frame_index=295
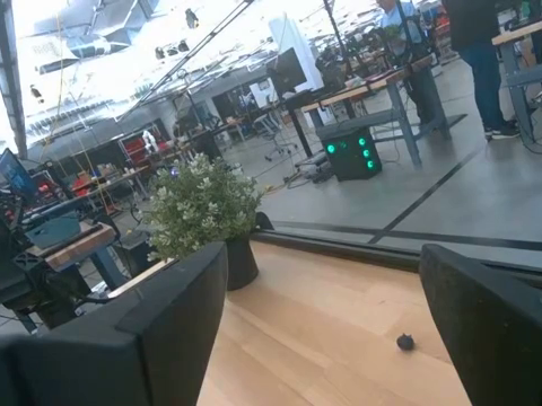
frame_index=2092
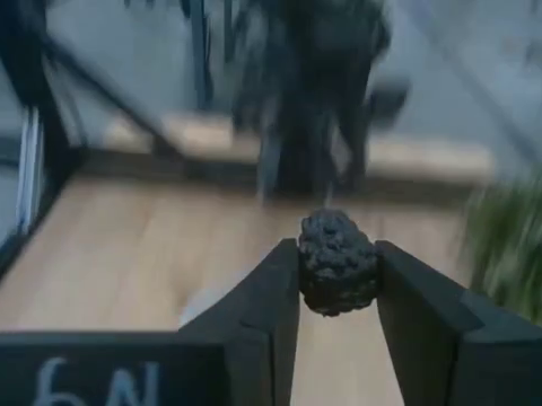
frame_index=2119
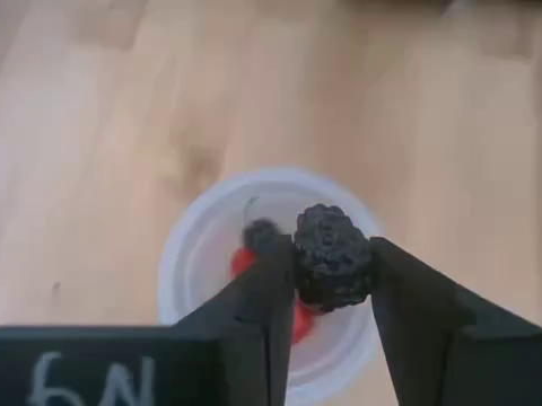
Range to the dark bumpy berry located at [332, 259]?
0.09 m
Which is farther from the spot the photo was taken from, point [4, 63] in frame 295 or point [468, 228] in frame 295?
point [4, 63] in frame 295
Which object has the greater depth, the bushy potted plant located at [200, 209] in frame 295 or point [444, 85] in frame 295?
point [444, 85] in frame 295
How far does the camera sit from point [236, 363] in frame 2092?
0.04 m
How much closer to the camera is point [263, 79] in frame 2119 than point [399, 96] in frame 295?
2.70 m
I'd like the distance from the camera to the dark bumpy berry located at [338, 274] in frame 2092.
0.09 m
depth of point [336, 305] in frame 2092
0.09 m
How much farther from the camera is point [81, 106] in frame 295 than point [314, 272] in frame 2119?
3.84 m
